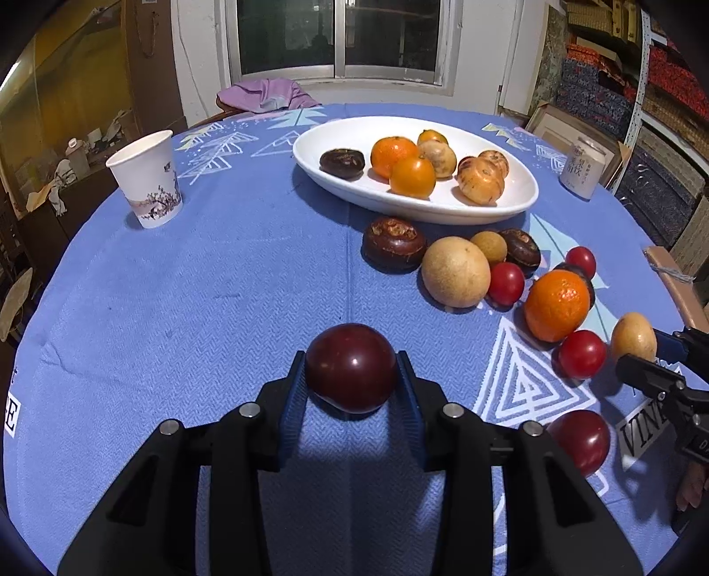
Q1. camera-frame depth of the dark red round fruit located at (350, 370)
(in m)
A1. 0.098 metres

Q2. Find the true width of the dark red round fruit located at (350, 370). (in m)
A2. 0.038 metres

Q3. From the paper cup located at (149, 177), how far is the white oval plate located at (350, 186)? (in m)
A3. 0.183 metres

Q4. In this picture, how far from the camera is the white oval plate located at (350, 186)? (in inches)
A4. 6.9 inches

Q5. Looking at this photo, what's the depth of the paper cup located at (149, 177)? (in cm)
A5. 17.9 centimetres

